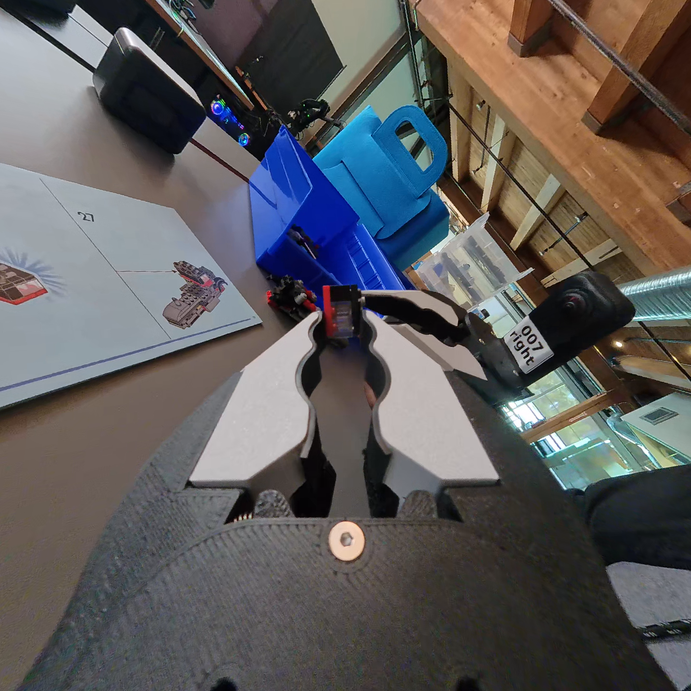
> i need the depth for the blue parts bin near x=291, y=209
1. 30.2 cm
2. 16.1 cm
1.
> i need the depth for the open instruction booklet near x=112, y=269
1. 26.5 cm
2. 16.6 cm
2.
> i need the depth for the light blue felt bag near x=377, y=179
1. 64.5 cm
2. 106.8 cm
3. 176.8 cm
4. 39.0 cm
1.
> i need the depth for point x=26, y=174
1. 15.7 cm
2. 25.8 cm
1.
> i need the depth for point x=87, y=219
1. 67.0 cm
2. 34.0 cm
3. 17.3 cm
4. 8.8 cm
3.
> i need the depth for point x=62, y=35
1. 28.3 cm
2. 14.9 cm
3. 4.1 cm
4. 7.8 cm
1.
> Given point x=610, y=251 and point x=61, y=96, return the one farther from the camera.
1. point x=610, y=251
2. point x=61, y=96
1.
